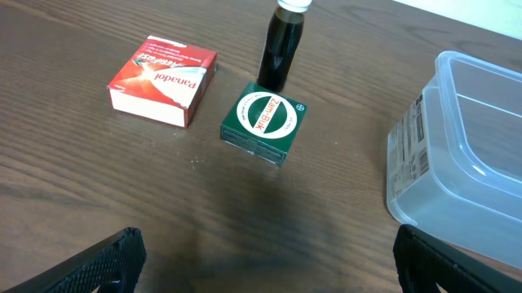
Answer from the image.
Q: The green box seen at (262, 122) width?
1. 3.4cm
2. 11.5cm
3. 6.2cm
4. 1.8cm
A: 3
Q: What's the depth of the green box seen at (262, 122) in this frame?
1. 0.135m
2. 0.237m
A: 2
